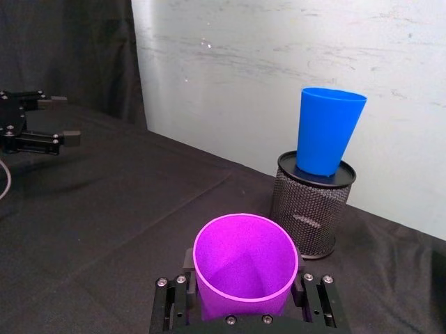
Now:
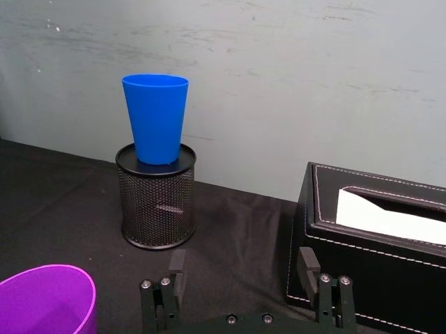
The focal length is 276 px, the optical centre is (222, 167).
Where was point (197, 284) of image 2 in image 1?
[342, 301]
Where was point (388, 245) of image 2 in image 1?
out of view
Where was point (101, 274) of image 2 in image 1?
hidden
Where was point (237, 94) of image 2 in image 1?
[375, 115]
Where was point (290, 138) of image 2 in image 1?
[434, 169]
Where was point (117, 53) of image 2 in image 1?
[256, 68]
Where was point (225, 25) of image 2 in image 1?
[374, 42]
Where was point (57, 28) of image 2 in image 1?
[209, 45]
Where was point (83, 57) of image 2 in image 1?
[225, 70]
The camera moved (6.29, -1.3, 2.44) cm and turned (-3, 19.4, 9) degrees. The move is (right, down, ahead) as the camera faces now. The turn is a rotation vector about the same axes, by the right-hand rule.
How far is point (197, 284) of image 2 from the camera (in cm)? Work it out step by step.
In image 1: (342, 301)
Lens distortion: small
Without the rotation = (342, 301) rotated by (3, -19.4, -9) degrees = (257, 261)
Parallax in x = 257 - 197 = 60 px
Pixels from centre = 257 - 222 = 35 px
Depth = (focal length * move right - pixels from centre * move ahead) / parallax = (276 * 6.29 - 35 * 2.44) / 60 = (1736.04 - 85.4) / 60 = 1650.64 / 60 = 27.5 cm
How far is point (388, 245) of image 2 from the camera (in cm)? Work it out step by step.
In image 1: out of view, so can't triangulate
Estimated depth ≈ 20.4 cm
